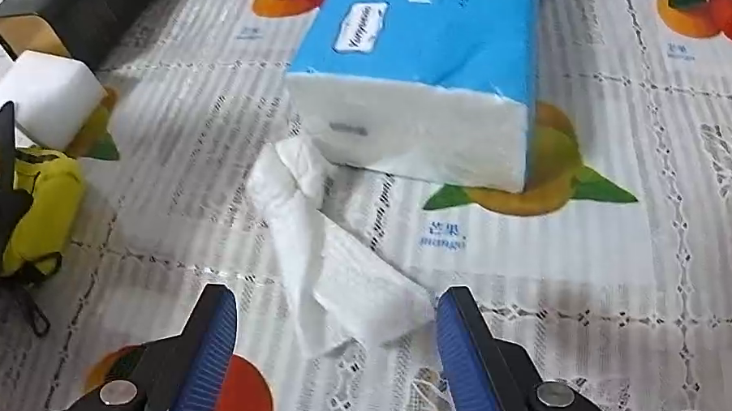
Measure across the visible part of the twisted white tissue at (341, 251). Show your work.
Physical span ~ 8.6 cm
Endpoints: (302, 136), (374, 346)
Span in the image = sqrt((374 - 302)**2 + (346 - 136)**2) = 222 px
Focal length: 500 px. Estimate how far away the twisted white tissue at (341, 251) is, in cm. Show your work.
Distance from the camera = focal length * physical span / span in the image = 500 * 8.6 / 222 = 19.4 cm
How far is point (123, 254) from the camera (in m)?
0.212
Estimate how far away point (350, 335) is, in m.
0.172
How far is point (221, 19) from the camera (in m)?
0.303
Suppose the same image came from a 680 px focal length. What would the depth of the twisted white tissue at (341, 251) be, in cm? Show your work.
Distance from the camera = focal length * physical span / span in the image = 680 * 8.6 / 222 = 26.3 cm
